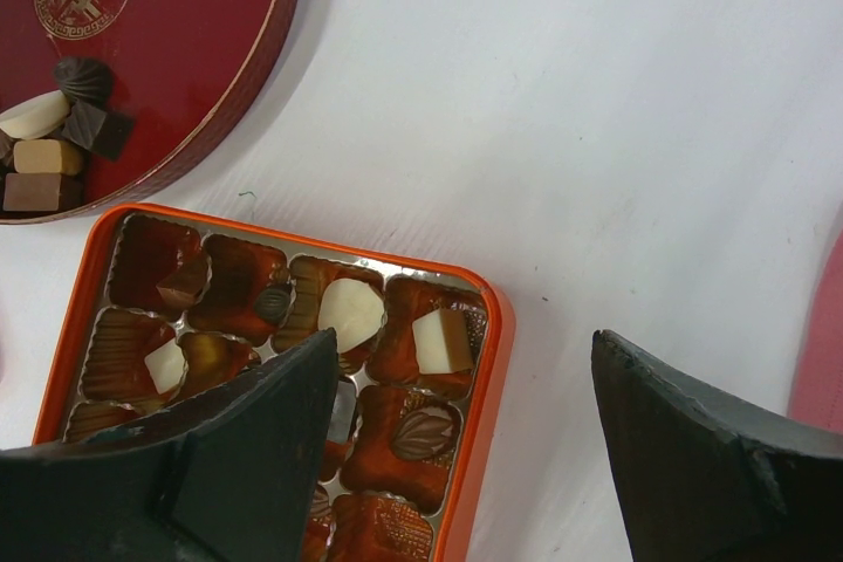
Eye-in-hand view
### If the red plate located at (x=190, y=52) were pushed a little toward the right edge of the frame, would it get farther from the centre?
no

### The red plate located at (x=190, y=52) lands on which side, left or right, if the image is flipped side-to-side?
right

